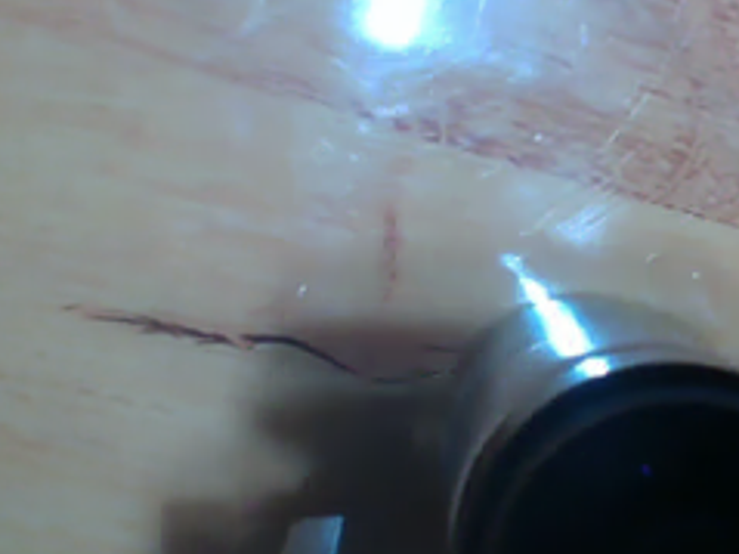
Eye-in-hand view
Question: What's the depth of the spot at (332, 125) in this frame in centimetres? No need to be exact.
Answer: about 31 centimeters

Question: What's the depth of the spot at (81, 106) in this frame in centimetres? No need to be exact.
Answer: about 31 centimeters

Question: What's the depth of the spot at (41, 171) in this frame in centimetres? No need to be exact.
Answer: about 31 centimeters

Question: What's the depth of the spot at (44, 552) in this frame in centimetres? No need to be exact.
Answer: about 32 centimeters

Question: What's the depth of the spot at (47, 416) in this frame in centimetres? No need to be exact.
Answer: about 32 centimeters

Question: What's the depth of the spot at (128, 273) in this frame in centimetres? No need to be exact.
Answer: about 32 centimeters

